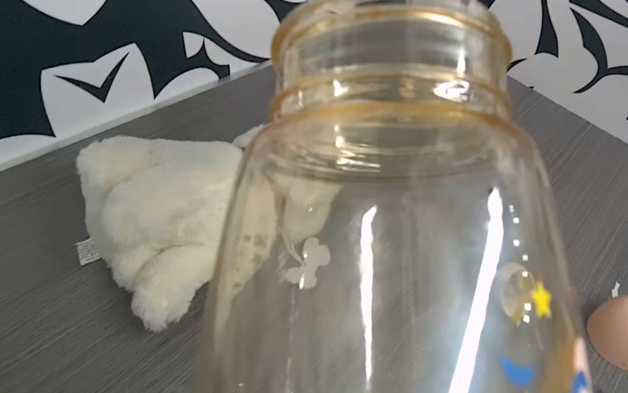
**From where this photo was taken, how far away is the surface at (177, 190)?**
Maybe 40.2 cm.

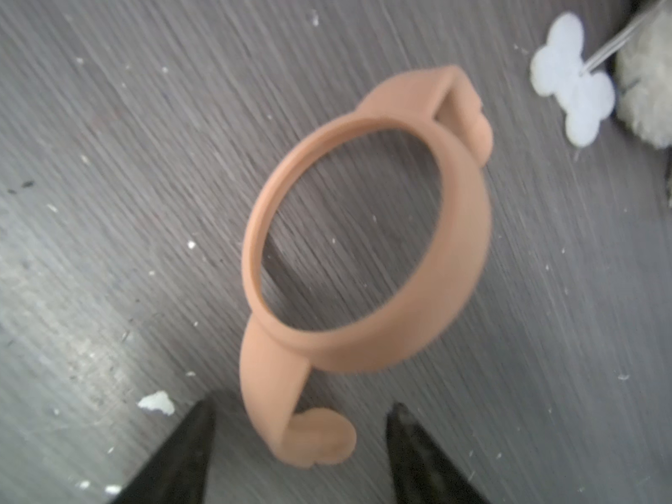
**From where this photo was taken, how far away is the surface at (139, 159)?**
Maybe 7.7 cm.

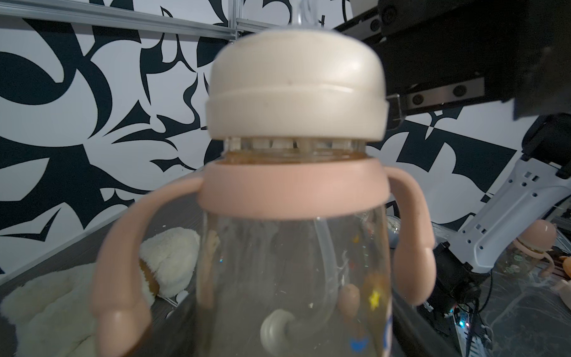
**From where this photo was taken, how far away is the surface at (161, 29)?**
Maybe 50.1 cm.

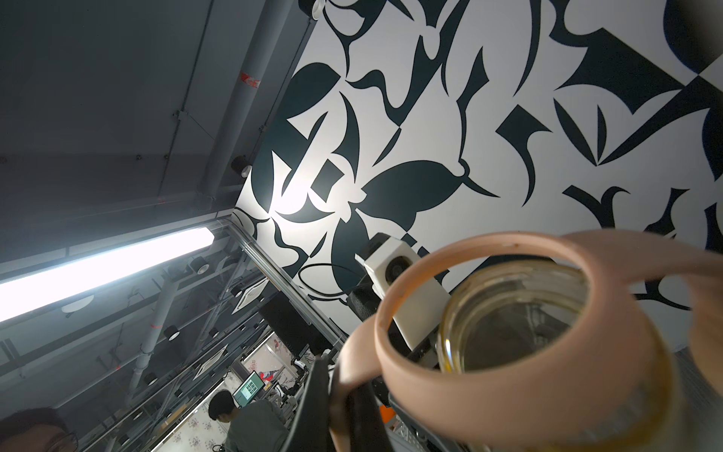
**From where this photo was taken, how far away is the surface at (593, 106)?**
Maybe 45.7 cm.

